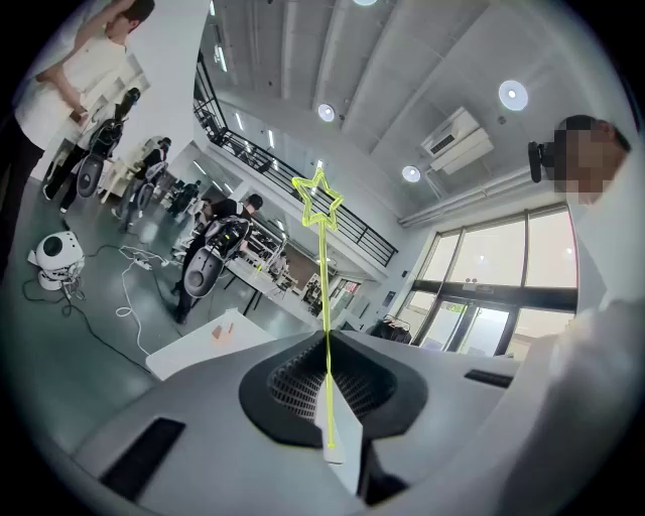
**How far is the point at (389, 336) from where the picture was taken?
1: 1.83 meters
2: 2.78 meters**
2

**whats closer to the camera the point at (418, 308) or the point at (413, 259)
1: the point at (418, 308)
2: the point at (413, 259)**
1

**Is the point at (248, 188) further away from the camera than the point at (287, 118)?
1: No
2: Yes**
1

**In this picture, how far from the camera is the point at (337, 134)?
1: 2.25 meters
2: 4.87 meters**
2

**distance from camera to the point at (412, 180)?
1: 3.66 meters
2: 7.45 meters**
1

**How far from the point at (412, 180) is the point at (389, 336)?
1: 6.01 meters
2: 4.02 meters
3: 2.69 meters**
2

